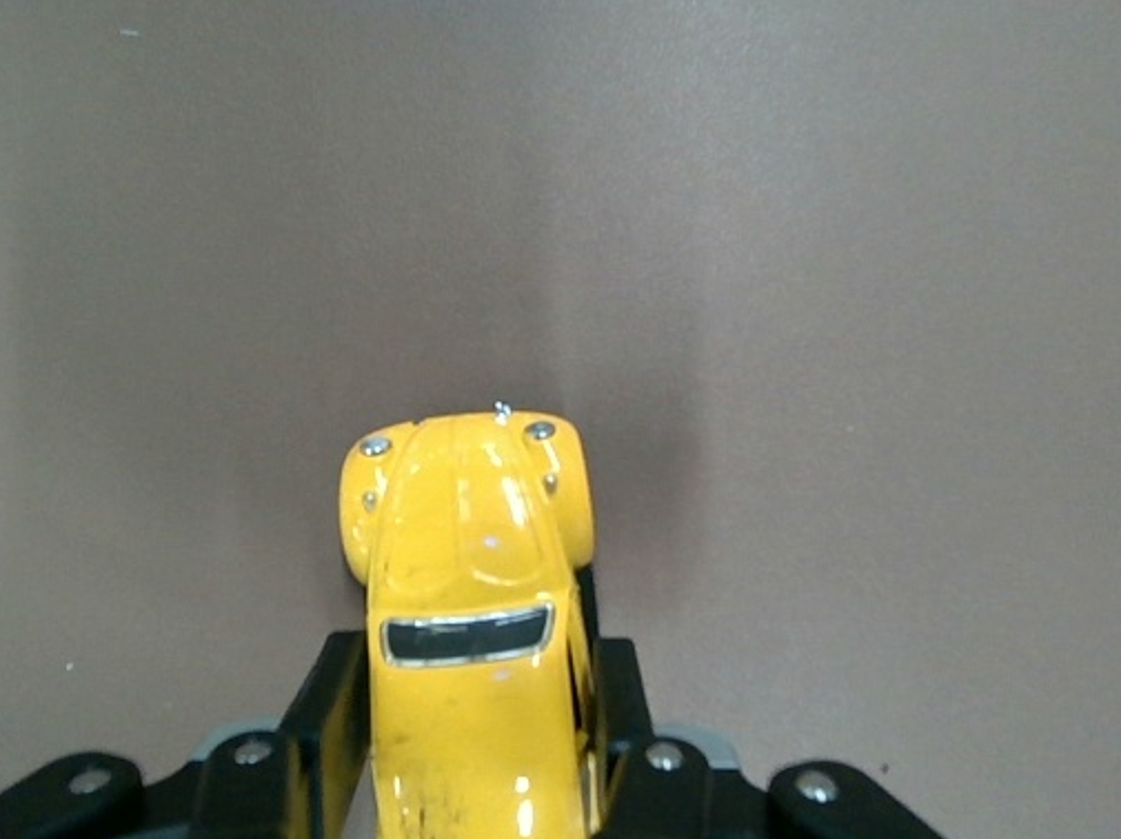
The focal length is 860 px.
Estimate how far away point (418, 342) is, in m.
0.18
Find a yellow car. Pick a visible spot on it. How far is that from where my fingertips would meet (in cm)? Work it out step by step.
Where the fingertips would meet: at (486, 684), depth ≈ 16.4 cm
Yellow car: at (465, 511), depth ≈ 15.1 cm
Forward = object depth - fingertip depth = 15.1 - 16.4 = -1.3 cm
Right of the fingertips ≈ -0.3 cm
Down from the fingertips ≈ -3.5 cm
Total distance = √(forward² + right² + down²) = √((-1.3)² + (-0.3)² + (-3.5)²) = 3.7 cm
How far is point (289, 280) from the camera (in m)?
0.18
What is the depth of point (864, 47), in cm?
17.9
